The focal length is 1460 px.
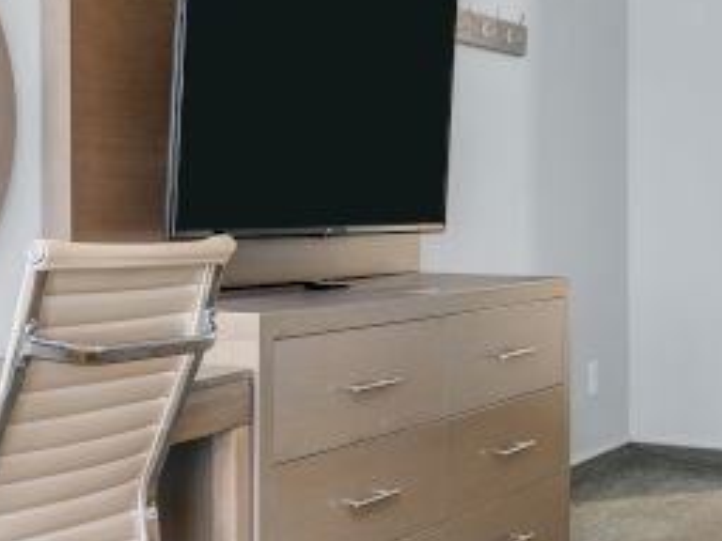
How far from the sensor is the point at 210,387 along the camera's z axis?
8.33ft

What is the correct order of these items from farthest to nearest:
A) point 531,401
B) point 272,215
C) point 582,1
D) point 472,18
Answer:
point 582,1 → point 472,18 → point 531,401 → point 272,215

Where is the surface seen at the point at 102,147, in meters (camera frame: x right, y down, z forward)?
(-0.52, -0.25, 2.92)

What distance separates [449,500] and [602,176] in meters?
2.40

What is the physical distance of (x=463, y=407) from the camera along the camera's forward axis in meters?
3.36

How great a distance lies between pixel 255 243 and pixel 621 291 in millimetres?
2613

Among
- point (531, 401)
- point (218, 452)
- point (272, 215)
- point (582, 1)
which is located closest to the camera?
point (218, 452)

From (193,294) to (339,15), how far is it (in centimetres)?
125

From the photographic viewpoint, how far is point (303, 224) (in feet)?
10.7

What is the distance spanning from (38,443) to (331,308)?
0.93m

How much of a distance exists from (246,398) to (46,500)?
1.86ft

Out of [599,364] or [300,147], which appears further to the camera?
[599,364]

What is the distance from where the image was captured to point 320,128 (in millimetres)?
3293

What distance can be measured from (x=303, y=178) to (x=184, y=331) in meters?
1.03

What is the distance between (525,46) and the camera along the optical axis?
481cm

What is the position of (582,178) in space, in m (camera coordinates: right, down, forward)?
(0.80, -0.33, 5.26)

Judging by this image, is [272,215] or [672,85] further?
[672,85]

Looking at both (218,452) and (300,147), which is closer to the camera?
(218,452)

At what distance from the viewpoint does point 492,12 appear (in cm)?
461

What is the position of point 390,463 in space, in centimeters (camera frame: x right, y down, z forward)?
(6, 40, 307)

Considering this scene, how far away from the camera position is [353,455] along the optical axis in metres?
2.94

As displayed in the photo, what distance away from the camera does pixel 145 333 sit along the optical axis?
85.8 inches

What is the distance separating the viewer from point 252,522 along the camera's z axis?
2675 millimetres
